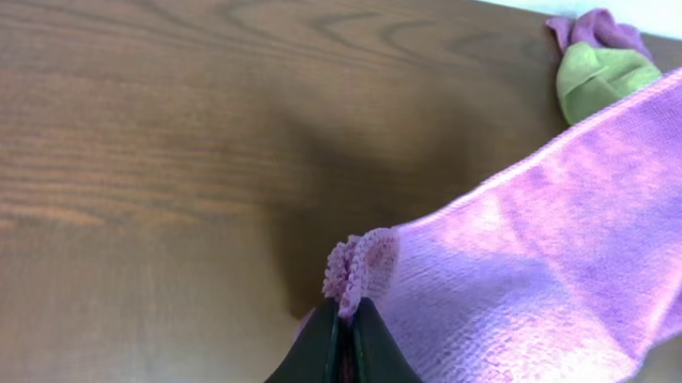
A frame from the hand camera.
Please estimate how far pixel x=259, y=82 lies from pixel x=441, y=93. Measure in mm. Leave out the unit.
230
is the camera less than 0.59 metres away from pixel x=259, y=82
yes
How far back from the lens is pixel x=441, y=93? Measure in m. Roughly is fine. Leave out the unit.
0.45
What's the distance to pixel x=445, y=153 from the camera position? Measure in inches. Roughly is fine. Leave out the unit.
16
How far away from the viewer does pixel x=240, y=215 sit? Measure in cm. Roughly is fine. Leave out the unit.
32
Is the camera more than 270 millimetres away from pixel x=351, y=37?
yes
